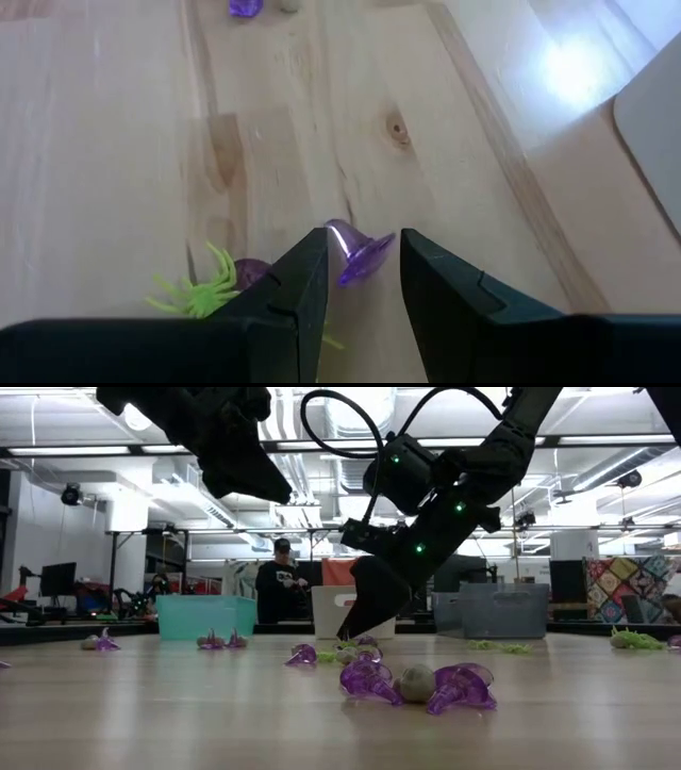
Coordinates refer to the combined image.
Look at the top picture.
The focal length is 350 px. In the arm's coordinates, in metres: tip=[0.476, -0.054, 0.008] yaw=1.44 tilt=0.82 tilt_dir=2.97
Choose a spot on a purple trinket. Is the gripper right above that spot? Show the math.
Purple trinket: at (362, 255)
Where the gripper would land: (370, 254)
Offset right in the image ~ -0.002 m
Offset up in the image ~ 0.000 m
Image right, in the arm's axes = (cos(yaw), sin(yaw)) = (cos(1.44), sin(1.44)) = (0.130, 0.991)
Image up, in the arm's axes = (-sin(yaw), cos(yaw)) = (-0.991, 0.130)
Move = offset right * image right + offset up * image up = -0.002 * (0.130, 0.991) + 0.000 * (-0.991, 0.130) = (0.000, -0.002) m
New position = tip + move = (0.476, -0.054) + (0.000, -0.002) = (0.476, -0.056) m
Distance to move = sqrt(0.000**2 + (-0.002)**2) = 0.002 m
Lined up (within 0.02 m)? 0.002 < 0.02, so yes
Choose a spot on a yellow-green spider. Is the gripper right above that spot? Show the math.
Yellow-green spider: at (202, 290)
Where the gripper would land: (370, 254)
Offset right in the image ~ -0.052 m
Offset up in the image ~ -0.013 m
Image right, in the arm's axes = (cos(yaw), sin(yaw)) = (cos(1.44), sin(1.44)) = (0.130, 0.991)
Image up, in the arm's axes = (-sin(yaw), cos(yaw)) = (-0.991, 0.130)
Move = offset right * image right + offset up * image up = -0.052 * (0.130, 0.991) + (-0.013) * (-0.991, 0.130) = (0.006, -0.053) m
New position = tip + move = (0.476, -0.054) + (0.006, -0.053) = (0.482, -0.107) m
Distance to move = sqrt(0.006**2 + (-0.053)**2) = 0.053 m
Lined up (within 0.02 m)? 0.053 >= 0.02, so no
